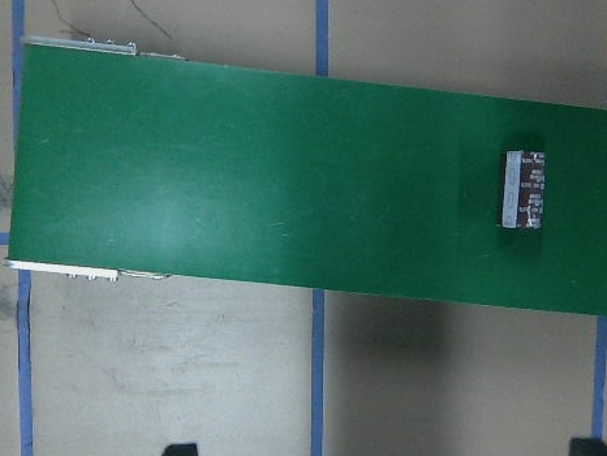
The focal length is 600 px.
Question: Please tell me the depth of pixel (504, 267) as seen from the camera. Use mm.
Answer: Roughly 432mm.

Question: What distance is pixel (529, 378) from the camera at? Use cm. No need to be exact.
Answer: Roughly 51cm.

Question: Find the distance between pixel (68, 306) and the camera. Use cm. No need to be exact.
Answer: Roughly 51cm.

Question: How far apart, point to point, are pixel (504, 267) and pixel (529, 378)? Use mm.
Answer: Roughly 134mm.

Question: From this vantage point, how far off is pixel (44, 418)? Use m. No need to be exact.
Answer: Roughly 0.51m.

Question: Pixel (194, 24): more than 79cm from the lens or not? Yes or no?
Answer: No.

